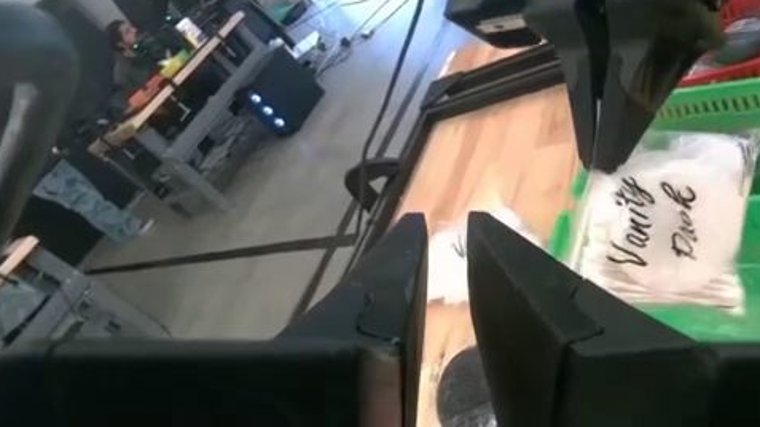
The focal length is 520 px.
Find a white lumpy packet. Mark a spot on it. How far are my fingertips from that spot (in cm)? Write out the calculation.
Where the fingertips would meet: pixel (452, 235), depth ≈ 11.0 cm
White lumpy packet: pixel (662, 209), depth ≈ 21.3 cm
Forward = object depth - fingertip depth = 21.3 - 11.0 = 10.3 cm
Right of the fingertips ≈ 9.7 cm
Down from the fingertips ≈ 0.8 cm
Total distance = sqrt(forward^2 + right^2 + down^2) = sqrt(10.3^2 + 9.7^2 + 0.8^2) = 14.2 cm
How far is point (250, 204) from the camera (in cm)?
336.8
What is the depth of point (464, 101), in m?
0.71
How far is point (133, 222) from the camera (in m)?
4.14
